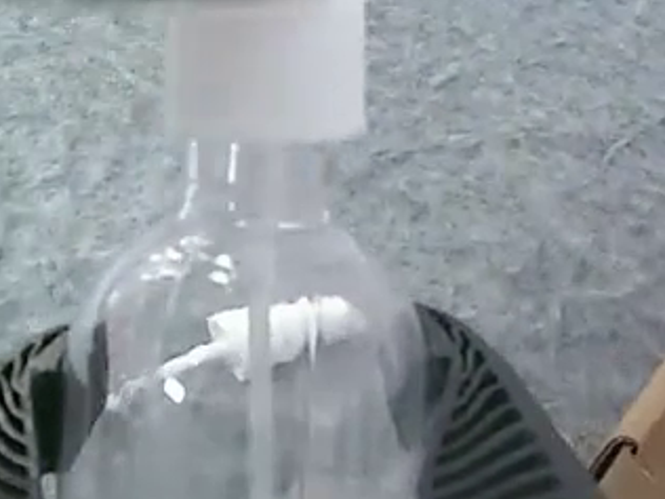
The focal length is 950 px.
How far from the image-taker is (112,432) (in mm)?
112

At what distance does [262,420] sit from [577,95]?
0.257 m

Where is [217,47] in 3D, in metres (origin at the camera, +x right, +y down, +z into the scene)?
(-0.013, -0.023, 0.104)

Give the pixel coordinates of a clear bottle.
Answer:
(222, 487)

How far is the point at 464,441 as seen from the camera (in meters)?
0.104

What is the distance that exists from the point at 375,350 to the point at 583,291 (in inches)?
7.59

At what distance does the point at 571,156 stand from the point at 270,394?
0.235m

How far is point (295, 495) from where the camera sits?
11.7 cm

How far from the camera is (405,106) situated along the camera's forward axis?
334mm

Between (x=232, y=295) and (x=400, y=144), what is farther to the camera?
(x=400, y=144)

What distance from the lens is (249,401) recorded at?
0.113 metres

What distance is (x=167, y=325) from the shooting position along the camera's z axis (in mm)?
112

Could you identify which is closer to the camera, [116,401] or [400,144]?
[116,401]

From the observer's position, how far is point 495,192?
0.315 m

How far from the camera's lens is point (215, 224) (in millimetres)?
112

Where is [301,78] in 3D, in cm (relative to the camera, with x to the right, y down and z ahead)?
(-0.3, -1.9, 10.5)

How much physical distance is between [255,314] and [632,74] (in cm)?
27.1
